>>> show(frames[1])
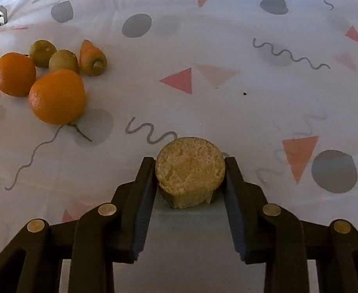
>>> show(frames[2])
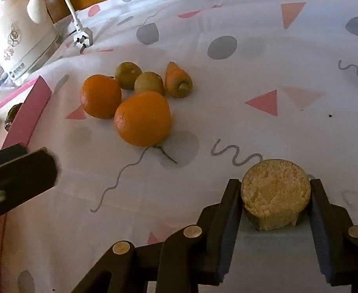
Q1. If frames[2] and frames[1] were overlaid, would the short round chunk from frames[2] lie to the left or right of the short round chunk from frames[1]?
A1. Right

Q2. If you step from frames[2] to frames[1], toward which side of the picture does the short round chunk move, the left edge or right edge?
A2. Left edge

